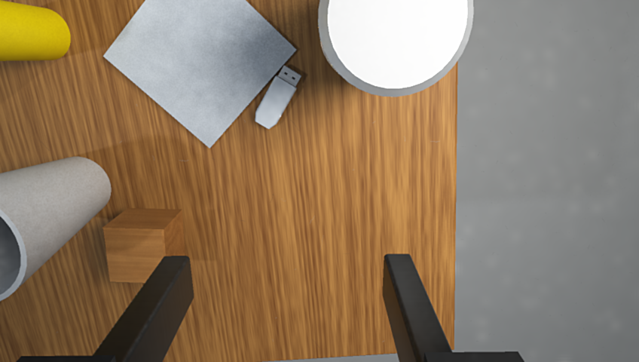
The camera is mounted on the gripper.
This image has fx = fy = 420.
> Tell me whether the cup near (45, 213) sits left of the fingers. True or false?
true
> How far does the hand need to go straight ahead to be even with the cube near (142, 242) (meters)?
0.151m from the fingertips.
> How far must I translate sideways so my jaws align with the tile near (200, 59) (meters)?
0.073m left, approximately.
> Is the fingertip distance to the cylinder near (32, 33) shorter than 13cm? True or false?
false
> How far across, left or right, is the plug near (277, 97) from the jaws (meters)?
0.019m left, approximately.
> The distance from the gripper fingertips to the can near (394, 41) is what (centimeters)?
It's 10.9cm.
